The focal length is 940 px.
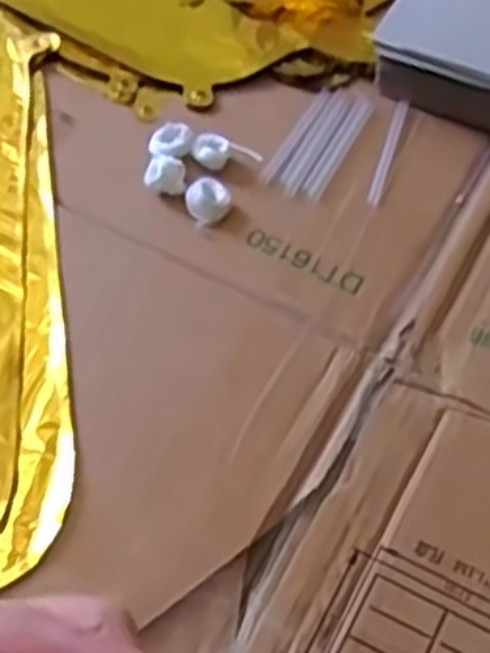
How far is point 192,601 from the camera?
385 mm

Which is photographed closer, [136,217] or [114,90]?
[136,217]

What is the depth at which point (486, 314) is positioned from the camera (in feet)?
1.604

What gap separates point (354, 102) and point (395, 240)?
0.105 meters

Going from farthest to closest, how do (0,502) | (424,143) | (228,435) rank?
1. (424,143)
2. (228,435)
3. (0,502)

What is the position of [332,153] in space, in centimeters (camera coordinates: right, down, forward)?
(4.7, -9.4, 55.0)

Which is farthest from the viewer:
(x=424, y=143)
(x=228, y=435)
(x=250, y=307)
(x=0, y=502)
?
(x=424, y=143)

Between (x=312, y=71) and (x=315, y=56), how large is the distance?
1.1 cm

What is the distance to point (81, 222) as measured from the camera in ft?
1.649

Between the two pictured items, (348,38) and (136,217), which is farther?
(348,38)

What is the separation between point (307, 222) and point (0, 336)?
174 mm

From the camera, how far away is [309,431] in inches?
17.23

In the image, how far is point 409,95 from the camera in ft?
1.898

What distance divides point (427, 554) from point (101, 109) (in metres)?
0.314

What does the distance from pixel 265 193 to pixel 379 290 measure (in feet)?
0.277

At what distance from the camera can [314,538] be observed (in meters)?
0.407

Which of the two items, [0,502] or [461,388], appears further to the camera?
[461,388]

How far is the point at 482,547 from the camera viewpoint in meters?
0.410

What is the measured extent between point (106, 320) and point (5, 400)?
2.61 inches

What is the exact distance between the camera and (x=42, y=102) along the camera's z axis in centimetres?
55.1

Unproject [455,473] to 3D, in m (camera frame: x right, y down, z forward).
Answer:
(0.095, 0.067, 0.430)

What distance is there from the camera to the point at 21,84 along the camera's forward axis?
55.3cm

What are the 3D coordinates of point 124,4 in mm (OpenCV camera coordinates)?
(-74, -192, 600)
